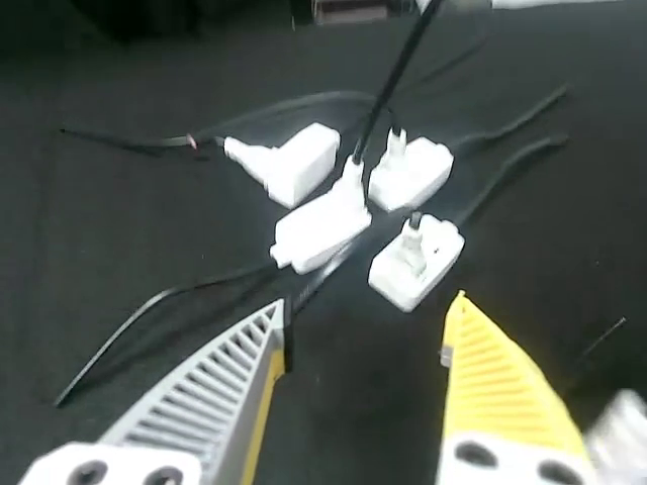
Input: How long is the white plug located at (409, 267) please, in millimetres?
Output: 55 mm
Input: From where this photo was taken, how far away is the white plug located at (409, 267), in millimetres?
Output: 235 mm
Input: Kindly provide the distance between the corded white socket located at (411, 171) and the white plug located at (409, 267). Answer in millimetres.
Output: 60 mm
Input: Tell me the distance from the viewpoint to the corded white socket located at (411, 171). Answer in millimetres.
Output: 262 mm
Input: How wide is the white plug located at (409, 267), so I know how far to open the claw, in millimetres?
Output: 32 mm
